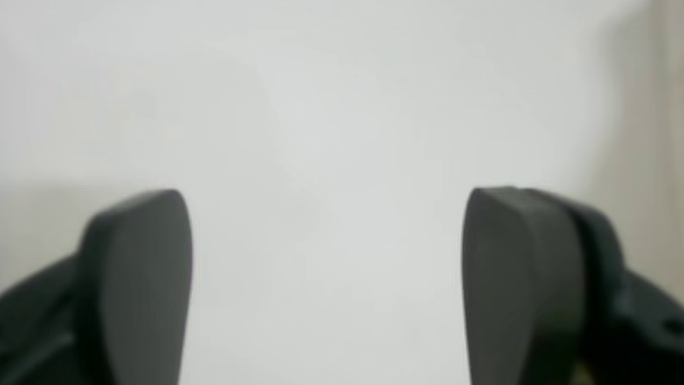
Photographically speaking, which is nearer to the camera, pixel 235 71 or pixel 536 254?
pixel 536 254

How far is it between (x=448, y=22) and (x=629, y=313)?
0.468ft

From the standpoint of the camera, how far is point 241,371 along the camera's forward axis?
9.14 inches

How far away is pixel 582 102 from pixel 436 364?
9.5 centimetres

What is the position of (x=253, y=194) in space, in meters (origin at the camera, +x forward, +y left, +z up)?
(0.226, 0.031, -0.001)

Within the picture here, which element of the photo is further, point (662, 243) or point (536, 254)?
point (662, 243)

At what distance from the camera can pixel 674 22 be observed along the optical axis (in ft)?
0.604

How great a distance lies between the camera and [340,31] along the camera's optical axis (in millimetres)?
213

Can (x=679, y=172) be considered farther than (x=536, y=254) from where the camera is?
Yes

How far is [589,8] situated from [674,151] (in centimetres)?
4.8

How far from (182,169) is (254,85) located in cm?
4.1

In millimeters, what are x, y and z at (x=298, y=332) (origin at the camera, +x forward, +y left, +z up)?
(225, 16, -51)

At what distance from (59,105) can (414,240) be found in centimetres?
14.6

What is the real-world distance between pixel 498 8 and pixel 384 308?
10.2 centimetres

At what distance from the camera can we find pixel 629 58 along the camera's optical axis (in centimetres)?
18.8

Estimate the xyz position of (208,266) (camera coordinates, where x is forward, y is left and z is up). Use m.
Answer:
(0.232, 0.049, -0.028)

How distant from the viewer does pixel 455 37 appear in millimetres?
202

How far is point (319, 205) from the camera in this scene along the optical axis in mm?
219

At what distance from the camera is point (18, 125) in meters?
0.254

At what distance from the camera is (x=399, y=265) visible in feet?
0.695

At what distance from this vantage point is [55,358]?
77mm
